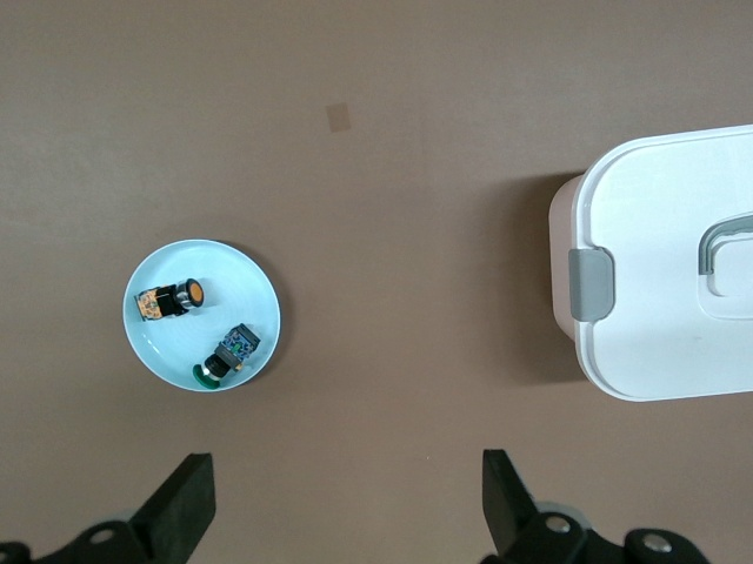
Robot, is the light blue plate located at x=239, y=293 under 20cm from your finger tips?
No.
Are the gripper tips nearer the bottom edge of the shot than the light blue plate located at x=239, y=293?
Yes.
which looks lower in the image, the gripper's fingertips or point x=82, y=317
The gripper's fingertips.
